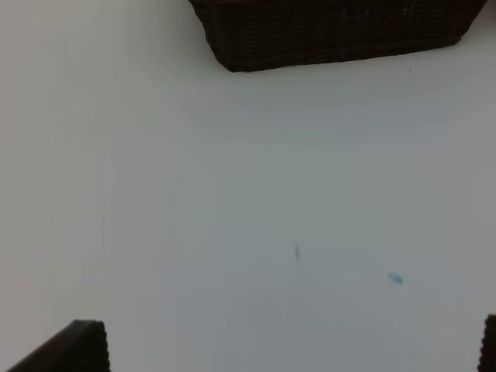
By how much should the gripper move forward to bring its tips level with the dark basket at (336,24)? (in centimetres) 43.0 cm
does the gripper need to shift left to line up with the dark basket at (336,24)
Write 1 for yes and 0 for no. 0
